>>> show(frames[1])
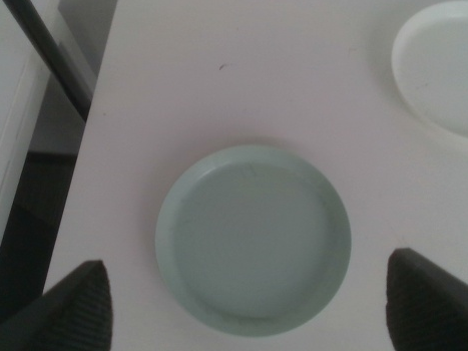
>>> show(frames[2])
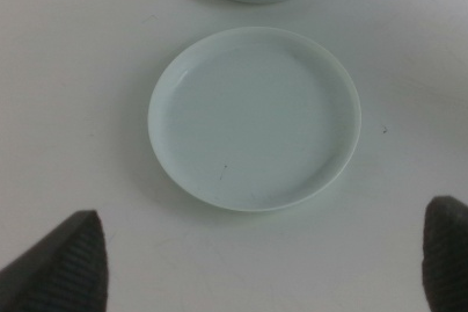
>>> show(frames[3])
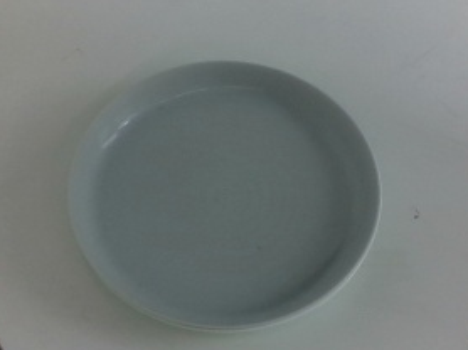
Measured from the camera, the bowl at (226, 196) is 0.486m away.
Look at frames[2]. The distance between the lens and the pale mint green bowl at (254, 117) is 0.489m.
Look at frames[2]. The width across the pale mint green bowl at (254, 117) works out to 0.193m.
